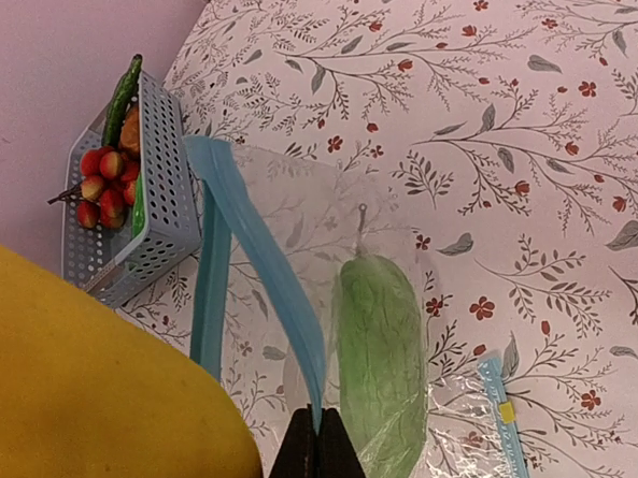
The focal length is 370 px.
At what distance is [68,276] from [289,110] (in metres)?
0.36

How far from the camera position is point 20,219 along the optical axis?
17.78 inches

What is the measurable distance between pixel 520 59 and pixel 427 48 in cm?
9.1

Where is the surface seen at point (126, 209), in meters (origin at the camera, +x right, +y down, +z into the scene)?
(-0.277, -0.041, 0.477)

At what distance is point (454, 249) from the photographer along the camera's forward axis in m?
0.26

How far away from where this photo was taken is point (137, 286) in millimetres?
413

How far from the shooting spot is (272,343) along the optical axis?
318mm

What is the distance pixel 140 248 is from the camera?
1.115ft

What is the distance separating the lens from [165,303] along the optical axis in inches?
15.92

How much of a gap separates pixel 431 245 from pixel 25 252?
0.60m

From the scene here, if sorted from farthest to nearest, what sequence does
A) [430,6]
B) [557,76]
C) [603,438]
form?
[430,6] → [557,76] → [603,438]

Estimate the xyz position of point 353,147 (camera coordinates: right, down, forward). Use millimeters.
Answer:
(31, -83, 326)

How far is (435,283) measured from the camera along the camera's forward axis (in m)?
0.26

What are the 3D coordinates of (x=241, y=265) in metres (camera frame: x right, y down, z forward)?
(-0.076, 0.027, 0.357)

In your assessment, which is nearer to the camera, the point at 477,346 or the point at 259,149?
the point at 477,346

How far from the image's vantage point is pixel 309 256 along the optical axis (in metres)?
0.32

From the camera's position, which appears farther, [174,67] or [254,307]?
[174,67]

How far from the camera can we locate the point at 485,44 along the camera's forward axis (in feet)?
0.93

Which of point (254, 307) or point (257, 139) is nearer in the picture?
point (254, 307)

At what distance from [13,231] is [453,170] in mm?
617

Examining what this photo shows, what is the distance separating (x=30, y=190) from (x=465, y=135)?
23.97 inches

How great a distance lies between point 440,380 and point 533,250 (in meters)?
0.11

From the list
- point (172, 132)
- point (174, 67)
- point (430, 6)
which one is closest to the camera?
point (430, 6)
